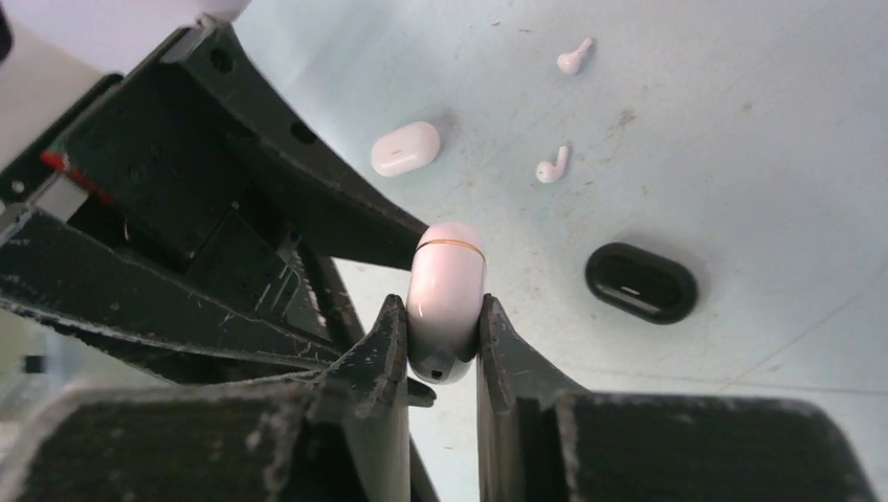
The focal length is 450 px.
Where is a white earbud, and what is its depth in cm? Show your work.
Position in the image: (550, 173)
Opposite edges: (538, 179), (568, 156)
Size in pixels = sqrt((568 - 538)**2 + (179 - 156)**2) = 38 px
Physical size ~ 2.8 cm
Depth = focal length * physical size / size in pixels = 450 * 2.8 / 38 = 33.2 cm
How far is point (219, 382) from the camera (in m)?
0.155
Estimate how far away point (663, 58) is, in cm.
31.1
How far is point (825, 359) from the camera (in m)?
0.235
